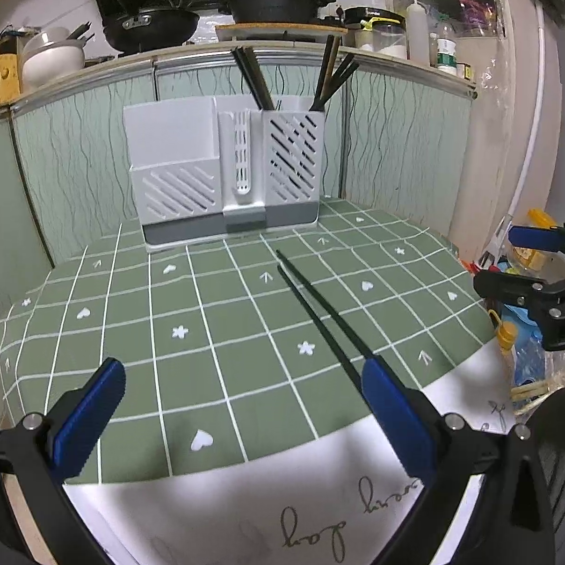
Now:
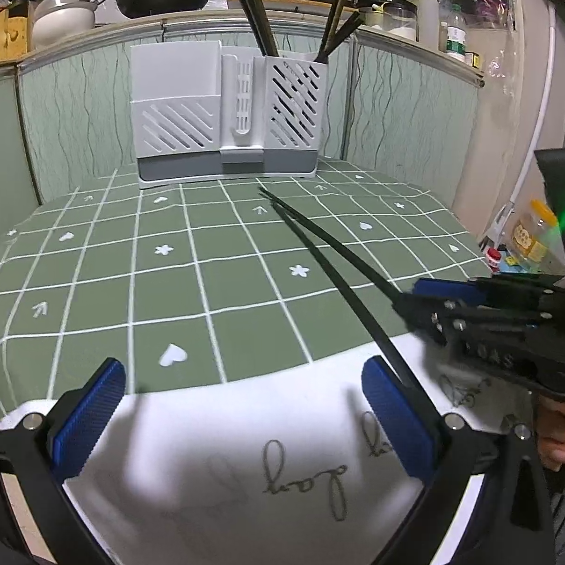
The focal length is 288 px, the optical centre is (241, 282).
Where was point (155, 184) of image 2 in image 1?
[161, 248]
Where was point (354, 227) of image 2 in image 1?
[356, 288]
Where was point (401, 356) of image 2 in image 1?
hidden
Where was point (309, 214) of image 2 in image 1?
[313, 278]
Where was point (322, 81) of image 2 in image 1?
[320, 131]
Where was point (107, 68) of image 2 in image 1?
[101, 109]
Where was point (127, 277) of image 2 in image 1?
[150, 363]
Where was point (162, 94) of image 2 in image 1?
[161, 158]
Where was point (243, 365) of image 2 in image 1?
[261, 443]
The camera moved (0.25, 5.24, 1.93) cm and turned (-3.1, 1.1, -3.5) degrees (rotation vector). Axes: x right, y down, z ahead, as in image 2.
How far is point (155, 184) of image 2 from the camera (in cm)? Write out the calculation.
Match in image 1: (161, 248)
Lens distortion: too large to triangulate
Depth by eye ≈ 32.9 cm
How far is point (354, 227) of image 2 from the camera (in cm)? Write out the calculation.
Match in image 1: (356, 288)
Lens distortion: too large to triangulate
Depth by eye ≈ 26.5 cm
